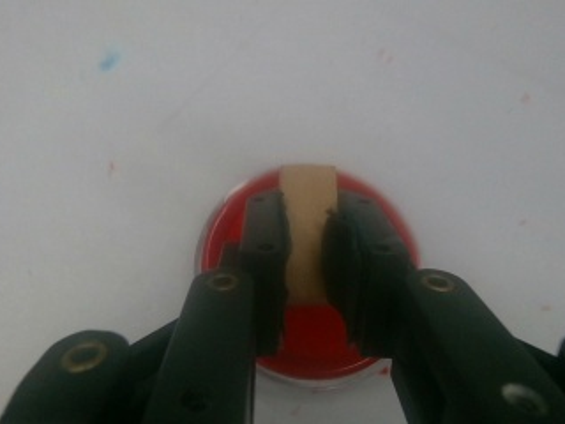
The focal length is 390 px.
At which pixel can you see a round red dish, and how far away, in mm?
[313, 345], 120 mm

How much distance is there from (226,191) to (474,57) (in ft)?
0.495

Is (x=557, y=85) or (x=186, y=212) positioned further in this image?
(x=557, y=85)

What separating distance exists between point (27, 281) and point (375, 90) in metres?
0.169

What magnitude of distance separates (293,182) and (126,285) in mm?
79

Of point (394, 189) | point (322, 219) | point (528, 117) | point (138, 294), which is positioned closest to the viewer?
point (322, 219)

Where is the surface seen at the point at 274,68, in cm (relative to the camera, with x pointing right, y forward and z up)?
(-0.4, 18.9, 7.1)

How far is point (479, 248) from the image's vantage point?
0.156 m

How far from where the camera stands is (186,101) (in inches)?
6.92

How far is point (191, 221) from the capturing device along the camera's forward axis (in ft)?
0.495

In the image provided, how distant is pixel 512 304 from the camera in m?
0.147

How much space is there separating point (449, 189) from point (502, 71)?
3.28 inches

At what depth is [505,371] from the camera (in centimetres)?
5.2

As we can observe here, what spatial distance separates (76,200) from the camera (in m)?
0.151

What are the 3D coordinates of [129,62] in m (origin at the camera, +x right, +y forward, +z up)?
(-0.074, 0.183, 0.072)

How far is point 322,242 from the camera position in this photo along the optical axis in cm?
9.7

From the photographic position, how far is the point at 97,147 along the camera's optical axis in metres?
0.162

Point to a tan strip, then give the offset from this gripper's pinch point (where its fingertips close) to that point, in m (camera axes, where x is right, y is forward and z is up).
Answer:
[309,227], offset (0.000, -0.015, 0.003)

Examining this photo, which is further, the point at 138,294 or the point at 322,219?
the point at 138,294
